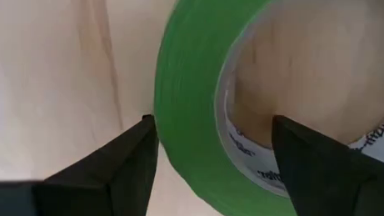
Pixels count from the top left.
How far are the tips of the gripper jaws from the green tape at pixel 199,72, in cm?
Distance is 3.8 cm.
